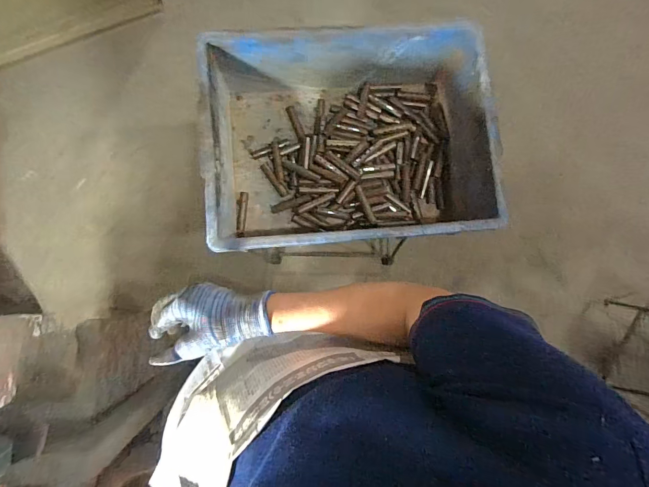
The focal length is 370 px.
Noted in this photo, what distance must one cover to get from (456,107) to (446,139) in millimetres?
67

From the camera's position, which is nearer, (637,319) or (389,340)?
(389,340)

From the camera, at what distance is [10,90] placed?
1.560 metres

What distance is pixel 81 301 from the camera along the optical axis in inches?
57.88

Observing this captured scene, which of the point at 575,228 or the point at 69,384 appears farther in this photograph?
the point at 575,228

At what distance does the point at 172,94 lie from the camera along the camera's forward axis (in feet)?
5.045

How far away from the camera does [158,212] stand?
1587mm

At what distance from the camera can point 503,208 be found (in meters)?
0.594

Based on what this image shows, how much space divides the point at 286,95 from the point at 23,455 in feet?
2.482

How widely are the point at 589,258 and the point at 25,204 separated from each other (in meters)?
2.307

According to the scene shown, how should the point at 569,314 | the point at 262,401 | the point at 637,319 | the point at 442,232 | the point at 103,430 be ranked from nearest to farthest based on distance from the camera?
the point at 262,401 → the point at 442,232 → the point at 103,430 → the point at 637,319 → the point at 569,314

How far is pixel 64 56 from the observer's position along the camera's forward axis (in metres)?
1.565

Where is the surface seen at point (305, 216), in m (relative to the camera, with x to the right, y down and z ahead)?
(-0.039, -0.054, 0.737)

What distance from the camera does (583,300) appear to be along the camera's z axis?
1.481 m

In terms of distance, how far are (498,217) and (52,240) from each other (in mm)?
1585

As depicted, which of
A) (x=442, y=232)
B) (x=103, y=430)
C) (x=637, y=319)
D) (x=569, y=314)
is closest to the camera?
(x=442, y=232)

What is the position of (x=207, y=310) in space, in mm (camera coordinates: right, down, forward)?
(-130, 75, 407)

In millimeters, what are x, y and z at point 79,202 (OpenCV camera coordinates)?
(-987, -163, 1476)

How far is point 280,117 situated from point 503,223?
0.476 metres

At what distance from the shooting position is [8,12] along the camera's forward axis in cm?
151.0

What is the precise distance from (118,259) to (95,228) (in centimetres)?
15.2

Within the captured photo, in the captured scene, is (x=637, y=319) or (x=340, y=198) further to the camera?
(x=637, y=319)

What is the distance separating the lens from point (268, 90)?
0.773 metres
